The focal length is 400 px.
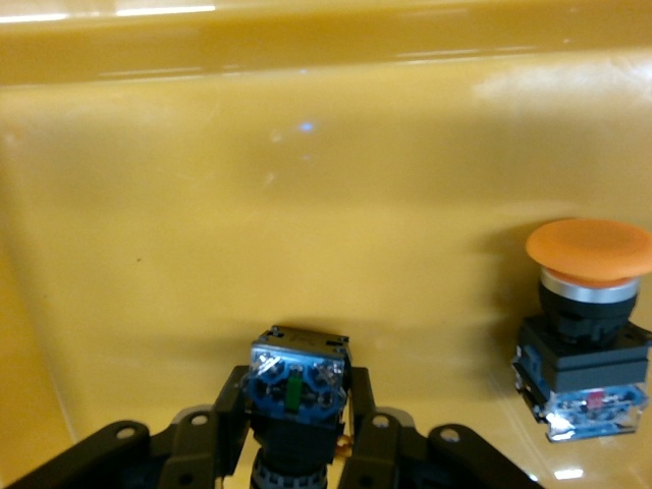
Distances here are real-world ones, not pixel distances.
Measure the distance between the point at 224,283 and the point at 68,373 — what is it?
0.082 meters

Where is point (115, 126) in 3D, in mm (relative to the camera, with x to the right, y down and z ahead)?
(-74, -42, 136)

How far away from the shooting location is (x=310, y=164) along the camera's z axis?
0.469ft

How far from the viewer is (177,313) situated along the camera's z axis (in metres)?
0.161

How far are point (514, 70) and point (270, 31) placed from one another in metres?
0.083

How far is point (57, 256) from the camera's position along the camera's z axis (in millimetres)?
151

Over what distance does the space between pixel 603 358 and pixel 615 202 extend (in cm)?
5.9

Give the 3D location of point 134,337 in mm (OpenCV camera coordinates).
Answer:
(-81, 38, 164)

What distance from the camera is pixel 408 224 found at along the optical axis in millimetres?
151

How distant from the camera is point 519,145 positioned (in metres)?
0.142

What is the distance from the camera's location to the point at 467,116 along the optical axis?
5.45 inches

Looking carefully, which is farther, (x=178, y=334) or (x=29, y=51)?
(x=178, y=334)

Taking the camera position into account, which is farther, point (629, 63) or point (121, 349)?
point (121, 349)

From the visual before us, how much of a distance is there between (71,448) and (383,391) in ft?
0.388

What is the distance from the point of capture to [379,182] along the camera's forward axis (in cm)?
14.6

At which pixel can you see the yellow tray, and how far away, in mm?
(306, 153), 141 mm

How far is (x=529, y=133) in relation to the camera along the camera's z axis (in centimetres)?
14.1

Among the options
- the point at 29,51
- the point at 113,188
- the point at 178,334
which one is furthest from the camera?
the point at 178,334
